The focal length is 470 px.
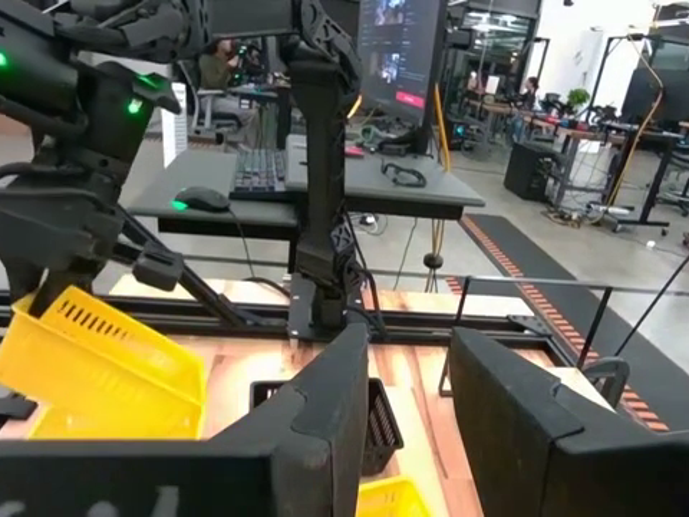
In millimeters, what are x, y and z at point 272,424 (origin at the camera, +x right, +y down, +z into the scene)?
(-9, 22, 61)

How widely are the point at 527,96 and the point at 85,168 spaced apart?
5.084 m

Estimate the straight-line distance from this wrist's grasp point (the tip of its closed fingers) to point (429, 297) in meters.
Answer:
0.757

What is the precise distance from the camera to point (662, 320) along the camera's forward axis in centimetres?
262.3

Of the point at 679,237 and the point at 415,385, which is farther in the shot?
the point at 679,237

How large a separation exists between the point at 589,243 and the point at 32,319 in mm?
3857

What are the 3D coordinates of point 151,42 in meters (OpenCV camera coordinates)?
(-0.134, -0.151, 0.331)

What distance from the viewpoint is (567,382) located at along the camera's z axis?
60.4 centimetres

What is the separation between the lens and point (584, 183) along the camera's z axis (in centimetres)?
415.2

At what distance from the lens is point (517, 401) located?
0.067 meters

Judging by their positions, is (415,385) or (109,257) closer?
(109,257)

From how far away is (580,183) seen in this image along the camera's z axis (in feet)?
13.671

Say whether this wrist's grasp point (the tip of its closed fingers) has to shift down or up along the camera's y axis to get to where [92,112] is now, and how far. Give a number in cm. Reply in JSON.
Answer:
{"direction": "up", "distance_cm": 11.9}

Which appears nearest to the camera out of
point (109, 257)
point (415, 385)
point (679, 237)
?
point (109, 257)

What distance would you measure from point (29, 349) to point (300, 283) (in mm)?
496

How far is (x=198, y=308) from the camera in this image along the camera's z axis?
2.420 feet

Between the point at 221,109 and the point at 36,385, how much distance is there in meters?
3.912

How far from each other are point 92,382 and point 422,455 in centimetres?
35.4

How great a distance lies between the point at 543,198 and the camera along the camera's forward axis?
4.425 m

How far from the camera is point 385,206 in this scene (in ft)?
3.346

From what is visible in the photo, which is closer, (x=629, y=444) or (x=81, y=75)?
(x=629, y=444)

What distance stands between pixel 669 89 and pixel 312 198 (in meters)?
4.191

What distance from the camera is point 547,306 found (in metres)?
2.531

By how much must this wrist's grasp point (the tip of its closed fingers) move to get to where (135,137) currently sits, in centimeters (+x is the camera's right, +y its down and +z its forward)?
(-16.9, -10.8, 24.0)

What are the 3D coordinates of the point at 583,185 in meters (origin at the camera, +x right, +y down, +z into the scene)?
(2.200, -0.666, 4.132)

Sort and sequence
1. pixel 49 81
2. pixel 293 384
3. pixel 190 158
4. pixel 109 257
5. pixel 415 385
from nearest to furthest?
1. pixel 293 384
2. pixel 49 81
3. pixel 109 257
4. pixel 415 385
5. pixel 190 158

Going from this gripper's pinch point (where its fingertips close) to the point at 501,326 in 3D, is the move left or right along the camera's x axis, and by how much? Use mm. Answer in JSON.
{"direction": "right", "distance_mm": 252}
